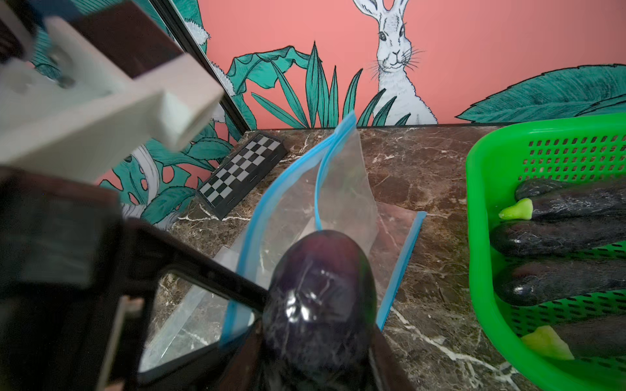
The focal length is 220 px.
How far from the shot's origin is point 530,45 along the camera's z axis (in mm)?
332

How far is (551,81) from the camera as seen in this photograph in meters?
0.351

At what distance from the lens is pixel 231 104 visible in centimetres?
72.9

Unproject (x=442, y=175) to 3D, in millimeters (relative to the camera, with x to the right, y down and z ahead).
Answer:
(230, -41, 381)

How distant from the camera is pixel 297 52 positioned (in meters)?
0.507

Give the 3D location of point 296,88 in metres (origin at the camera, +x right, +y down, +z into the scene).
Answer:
(-0.035, -0.277, 0.580)

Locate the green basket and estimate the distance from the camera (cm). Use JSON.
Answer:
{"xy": [481, 237], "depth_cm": 21.3}

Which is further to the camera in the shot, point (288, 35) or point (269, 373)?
point (288, 35)

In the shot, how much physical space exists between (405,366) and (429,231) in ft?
0.567

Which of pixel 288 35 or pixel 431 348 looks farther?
pixel 288 35

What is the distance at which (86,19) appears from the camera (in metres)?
0.073

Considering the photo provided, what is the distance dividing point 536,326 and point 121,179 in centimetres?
78.3

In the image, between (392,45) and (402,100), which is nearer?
(392,45)

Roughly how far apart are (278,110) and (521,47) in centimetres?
53.5

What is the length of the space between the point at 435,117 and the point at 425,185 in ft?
0.608

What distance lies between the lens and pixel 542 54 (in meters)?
0.334

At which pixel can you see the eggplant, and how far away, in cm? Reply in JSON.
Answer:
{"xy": [321, 288], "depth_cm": 6.7}

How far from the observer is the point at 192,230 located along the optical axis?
0.551m

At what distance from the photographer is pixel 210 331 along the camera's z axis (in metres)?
0.372
